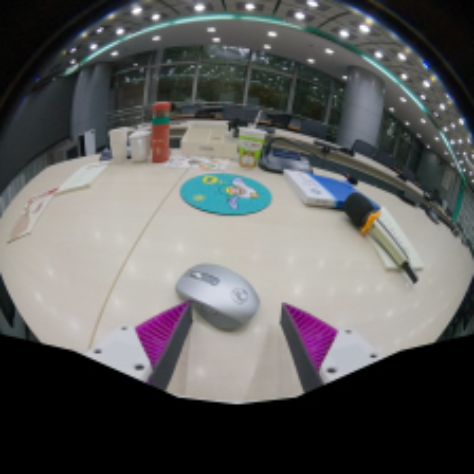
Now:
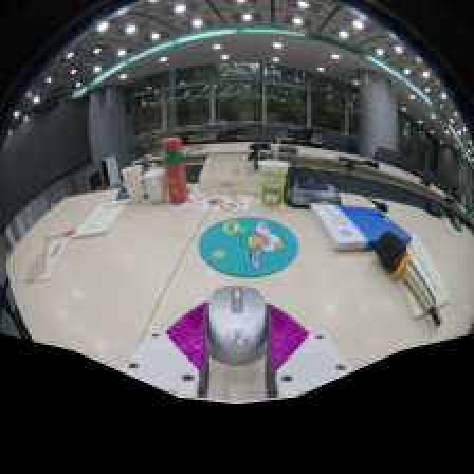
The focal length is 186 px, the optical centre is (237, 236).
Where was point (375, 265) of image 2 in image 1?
[344, 221]
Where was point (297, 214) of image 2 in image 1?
[271, 176]
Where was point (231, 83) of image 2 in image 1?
[217, 65]
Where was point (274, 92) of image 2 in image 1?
[258, 77]
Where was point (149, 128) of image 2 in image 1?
[128, 104]
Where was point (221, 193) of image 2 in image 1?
[200, 156]
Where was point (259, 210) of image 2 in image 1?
[236, 170]
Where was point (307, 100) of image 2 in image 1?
[291, 88]
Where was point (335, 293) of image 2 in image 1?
[306, 234]
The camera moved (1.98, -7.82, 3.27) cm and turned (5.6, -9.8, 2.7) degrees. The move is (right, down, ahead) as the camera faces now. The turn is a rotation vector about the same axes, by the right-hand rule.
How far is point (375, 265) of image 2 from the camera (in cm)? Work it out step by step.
Same point in image 1: (344, 221)
Lens distortion: too large to triangulate
Estimated depth ≈ 32.5 cm
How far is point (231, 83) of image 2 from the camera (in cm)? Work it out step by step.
Same point in image 1: (217, 65)
Lens distortion: too large to triangulate
Estimated depth ≈ 368.9 cm
